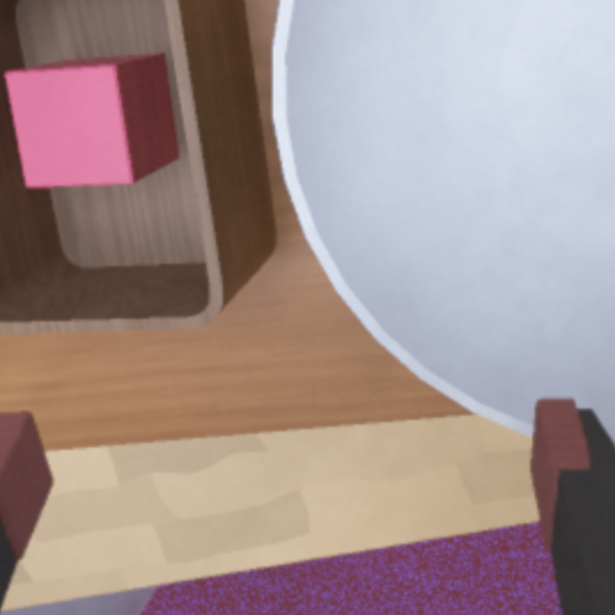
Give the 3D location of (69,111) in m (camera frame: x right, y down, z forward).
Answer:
(-0.063, -0.052, 0.225)

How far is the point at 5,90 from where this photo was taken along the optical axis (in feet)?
0.821

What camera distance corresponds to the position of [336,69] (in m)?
0.206

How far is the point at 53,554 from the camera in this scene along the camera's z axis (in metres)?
0.334

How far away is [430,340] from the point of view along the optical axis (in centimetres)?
21.8

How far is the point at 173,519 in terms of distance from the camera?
314 mm

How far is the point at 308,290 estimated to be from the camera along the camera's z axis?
0.266 metres

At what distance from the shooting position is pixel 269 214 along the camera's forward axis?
0.838 feet

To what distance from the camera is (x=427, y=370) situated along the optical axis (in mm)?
212

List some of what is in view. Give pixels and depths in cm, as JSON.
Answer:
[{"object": "tray", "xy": [104, 228], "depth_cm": 27.3}, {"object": "block", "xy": [92, 120], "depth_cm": 22.5}]
